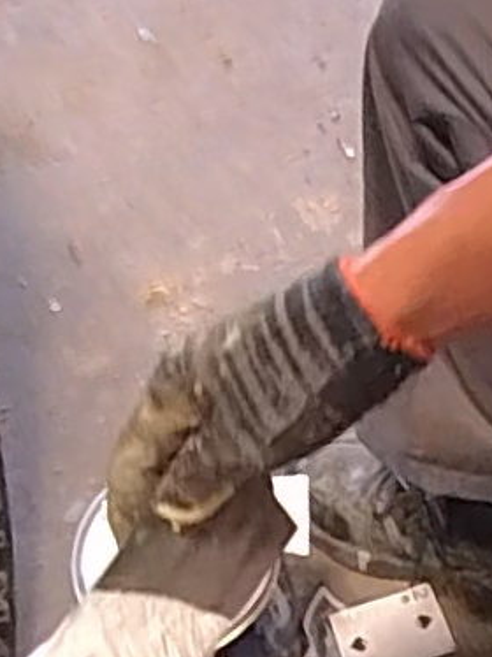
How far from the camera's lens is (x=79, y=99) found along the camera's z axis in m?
1.291

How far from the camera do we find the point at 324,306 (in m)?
0.372

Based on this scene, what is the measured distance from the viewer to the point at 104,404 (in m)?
0.986

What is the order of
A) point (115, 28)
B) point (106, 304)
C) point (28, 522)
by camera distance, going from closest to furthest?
point (28, 522) < point (106, 304) < point (115, 28)

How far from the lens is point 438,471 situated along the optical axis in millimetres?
690

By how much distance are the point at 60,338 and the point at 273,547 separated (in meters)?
0.636

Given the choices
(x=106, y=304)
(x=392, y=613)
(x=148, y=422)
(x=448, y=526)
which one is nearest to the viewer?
(x=148, y=422)

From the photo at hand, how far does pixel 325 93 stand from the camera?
1.236 metres

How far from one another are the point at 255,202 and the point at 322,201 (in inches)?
3.08

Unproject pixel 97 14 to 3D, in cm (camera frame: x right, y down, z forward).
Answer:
(-21.5, -45.5, 140.3)

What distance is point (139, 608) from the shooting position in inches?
16.74

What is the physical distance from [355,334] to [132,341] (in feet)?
2.256

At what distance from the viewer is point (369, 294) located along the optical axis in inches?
14.62

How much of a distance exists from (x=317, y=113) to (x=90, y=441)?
512mm

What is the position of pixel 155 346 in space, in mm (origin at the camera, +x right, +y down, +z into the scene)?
(-95, 18, 1042)

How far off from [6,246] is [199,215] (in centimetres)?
22.8

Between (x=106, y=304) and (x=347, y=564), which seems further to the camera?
(x=106, y=304)

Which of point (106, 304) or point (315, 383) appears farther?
point (106, 304)

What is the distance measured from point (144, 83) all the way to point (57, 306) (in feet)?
1.286

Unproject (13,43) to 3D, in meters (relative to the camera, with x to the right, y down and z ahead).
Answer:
(-0.332, -0.408, 1.383)

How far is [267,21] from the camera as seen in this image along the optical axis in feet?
4.490

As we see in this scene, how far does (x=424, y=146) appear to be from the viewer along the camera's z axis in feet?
1.731
